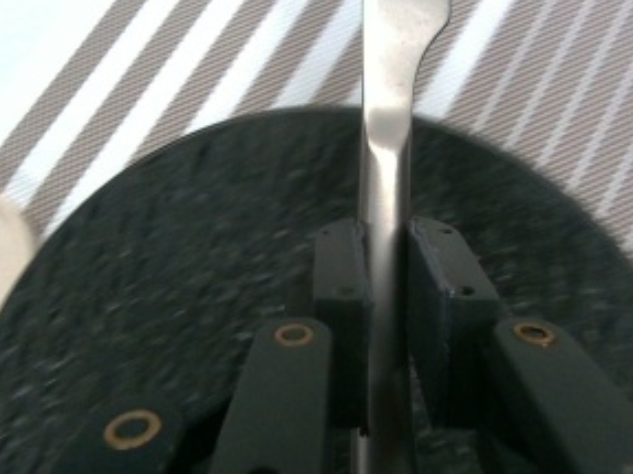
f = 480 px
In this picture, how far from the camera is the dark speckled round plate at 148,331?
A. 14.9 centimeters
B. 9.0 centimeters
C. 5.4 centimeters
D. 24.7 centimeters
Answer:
A
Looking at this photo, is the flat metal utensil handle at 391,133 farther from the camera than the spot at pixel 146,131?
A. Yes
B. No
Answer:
B
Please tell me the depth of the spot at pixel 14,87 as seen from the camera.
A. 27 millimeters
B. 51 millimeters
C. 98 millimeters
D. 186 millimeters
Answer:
D
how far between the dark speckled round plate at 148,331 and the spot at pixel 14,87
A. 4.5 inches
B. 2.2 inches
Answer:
A
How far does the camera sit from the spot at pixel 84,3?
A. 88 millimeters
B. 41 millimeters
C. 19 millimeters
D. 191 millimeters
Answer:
D
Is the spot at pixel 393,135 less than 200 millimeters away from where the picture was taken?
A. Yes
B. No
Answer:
A
